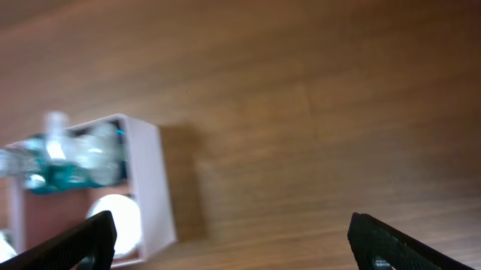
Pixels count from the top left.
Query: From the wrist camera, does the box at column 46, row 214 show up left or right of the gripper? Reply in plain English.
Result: Horizontally, the box at column 46, row 214 is offset from the gripper to the left.
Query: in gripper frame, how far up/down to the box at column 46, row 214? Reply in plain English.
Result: In the gripper's frame, the vertical correction needed to align with the box at column 46, row 214 is 202 mm down.
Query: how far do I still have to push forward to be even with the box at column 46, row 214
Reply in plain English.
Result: To be level with the box at column 46, row 214, the gripper must still advance 219 mm.
